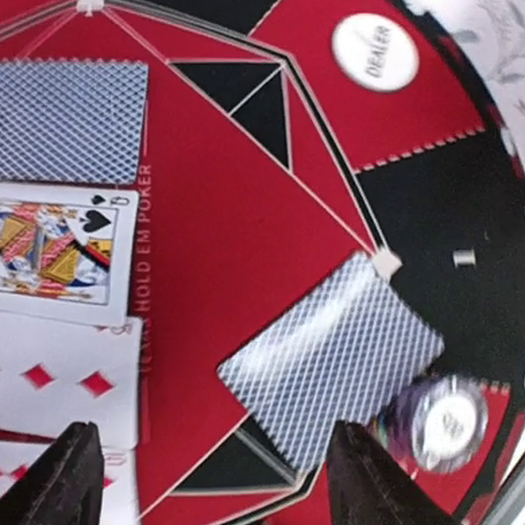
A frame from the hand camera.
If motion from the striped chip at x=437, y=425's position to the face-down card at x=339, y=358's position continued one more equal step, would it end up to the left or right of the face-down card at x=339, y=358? Left.
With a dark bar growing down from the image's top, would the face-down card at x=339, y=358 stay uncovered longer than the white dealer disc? Yes.
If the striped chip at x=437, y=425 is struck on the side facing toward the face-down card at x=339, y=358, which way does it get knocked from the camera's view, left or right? Right.
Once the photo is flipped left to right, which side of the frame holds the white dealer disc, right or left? Left.
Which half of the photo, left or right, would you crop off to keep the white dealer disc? Left.
